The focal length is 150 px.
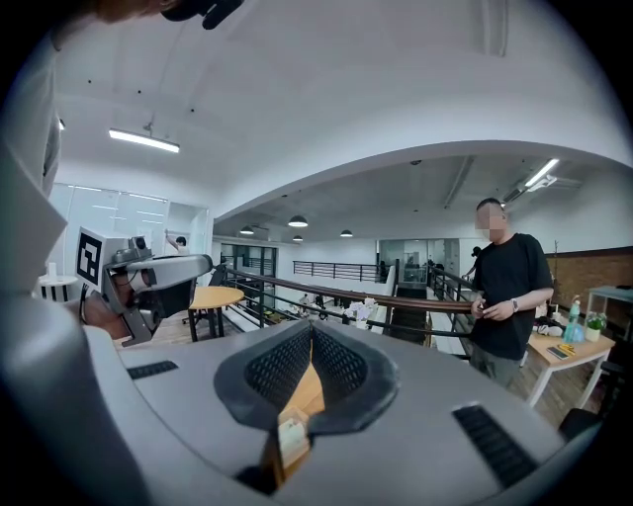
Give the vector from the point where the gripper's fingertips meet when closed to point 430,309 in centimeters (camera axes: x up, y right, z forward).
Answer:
(-36.3, 80.7, 73.8)

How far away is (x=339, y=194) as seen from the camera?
5002 mm

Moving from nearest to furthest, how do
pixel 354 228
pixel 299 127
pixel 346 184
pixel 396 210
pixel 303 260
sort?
pixel 299 127
pixel 346 184
pixel 396 210
pixel 354 228
pixel 303 260

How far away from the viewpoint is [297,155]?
166.1 cm

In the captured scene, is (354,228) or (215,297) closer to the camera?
(215,297)

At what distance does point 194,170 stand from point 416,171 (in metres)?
5.561

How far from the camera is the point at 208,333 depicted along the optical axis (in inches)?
75.27

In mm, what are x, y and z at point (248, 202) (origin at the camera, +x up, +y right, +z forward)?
(776, -1072, 2259)

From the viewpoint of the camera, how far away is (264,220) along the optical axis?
691.4 cm

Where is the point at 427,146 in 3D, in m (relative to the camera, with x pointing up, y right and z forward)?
(0.797, 0.871, 0.857)

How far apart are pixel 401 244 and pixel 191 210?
26.715 feet

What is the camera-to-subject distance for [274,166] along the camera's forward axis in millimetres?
1918

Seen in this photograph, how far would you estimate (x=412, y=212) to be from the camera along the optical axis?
229.18 inches

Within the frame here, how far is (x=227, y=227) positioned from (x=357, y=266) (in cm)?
618.7

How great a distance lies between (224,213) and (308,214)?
4778 mm

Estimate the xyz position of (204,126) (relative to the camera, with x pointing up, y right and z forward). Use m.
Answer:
(2.356, -2.117, 1.983)

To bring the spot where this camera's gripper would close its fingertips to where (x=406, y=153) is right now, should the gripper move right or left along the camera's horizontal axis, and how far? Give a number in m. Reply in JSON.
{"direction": "right", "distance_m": 0.761}

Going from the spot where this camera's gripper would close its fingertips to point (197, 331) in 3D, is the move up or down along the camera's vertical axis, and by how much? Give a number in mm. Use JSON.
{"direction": "down", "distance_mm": 1290}

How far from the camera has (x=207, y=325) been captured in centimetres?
216.1

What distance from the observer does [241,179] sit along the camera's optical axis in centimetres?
254.2

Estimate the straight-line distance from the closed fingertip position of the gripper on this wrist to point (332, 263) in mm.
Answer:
7647

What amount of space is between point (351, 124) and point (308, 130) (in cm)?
61.9

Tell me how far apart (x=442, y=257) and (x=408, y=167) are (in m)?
4.988

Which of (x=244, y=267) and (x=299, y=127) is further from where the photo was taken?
(x=244, y=267)

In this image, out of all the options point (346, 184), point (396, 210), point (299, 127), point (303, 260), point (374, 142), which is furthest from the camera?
point (303, 260)

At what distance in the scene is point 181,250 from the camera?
2681 mm

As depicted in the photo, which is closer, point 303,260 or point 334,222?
point 334,222
